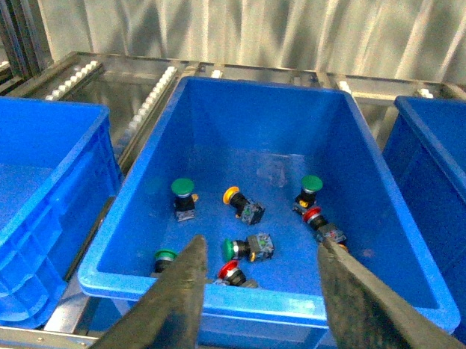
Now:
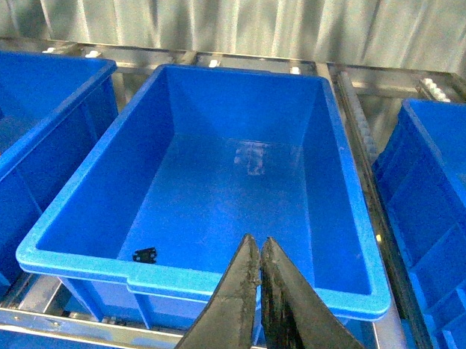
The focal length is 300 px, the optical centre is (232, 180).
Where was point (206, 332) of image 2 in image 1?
on the gripper
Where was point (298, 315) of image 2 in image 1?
on the gripper
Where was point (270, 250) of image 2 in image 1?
on the gripper
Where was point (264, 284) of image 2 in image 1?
on the gripper
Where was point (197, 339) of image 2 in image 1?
on the gripper
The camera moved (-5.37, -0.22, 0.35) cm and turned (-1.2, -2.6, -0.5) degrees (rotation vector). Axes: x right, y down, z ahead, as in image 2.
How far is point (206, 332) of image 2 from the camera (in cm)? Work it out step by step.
Same point in image 1: it moves with the camera, so can't triangulate
Depth ≈ 6.0 cm
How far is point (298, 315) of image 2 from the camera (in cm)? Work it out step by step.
Same point in image 1: it moves with the camera, so can't triangulate
Depth ≈ 6.6 cm
